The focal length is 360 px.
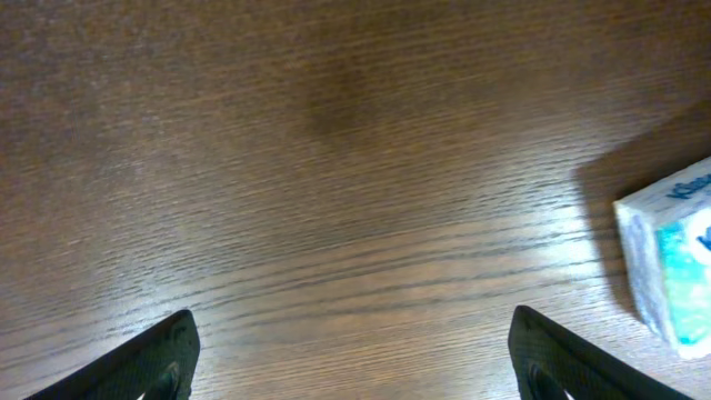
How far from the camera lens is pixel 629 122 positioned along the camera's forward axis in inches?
5.22

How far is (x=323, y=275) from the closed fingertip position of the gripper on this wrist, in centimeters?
5.5

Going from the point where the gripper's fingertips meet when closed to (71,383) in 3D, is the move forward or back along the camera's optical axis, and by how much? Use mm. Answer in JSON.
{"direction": "back", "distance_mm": 36}

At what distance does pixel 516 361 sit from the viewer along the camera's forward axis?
0.306 feet

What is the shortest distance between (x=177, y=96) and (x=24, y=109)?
0.051 meters

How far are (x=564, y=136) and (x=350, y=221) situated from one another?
0.086 metres

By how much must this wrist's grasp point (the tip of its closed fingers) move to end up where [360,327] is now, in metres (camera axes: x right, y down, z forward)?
(0.003, 0.022, 0.065)

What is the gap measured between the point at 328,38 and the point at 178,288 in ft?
0.373

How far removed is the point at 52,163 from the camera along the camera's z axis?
126 mm

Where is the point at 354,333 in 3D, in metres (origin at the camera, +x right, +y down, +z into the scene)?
(-0.001, 0.060, 0.161)

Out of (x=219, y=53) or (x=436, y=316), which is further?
(x=436, y=316)

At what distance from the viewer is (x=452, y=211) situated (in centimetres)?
14.2

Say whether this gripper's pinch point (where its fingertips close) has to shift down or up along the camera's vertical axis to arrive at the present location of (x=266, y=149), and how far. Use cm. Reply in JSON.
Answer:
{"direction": "up", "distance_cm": 5.2}

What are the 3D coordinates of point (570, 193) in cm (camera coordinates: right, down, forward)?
(8.5, -0.3, 14.2)

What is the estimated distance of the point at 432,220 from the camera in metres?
0.143

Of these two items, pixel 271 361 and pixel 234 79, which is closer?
pixel 234 79

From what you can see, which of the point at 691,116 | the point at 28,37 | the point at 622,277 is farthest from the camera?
the point at 622,277

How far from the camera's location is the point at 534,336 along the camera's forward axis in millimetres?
83

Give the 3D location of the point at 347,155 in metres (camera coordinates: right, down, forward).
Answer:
(-0.003, -0.017, 0.131)

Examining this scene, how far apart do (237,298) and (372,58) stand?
109 mm

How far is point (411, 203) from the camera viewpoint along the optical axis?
140 millimetres

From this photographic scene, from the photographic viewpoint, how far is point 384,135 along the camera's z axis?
12.9 centimetres

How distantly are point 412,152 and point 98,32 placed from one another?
11.0 cm

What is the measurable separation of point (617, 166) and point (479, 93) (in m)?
0.064

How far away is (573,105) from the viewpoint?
0.423 feet

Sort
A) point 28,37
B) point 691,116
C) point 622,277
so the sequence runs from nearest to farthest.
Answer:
point 28,37
point 691,116
point 622,277

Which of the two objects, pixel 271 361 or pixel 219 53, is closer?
pixel 219 53
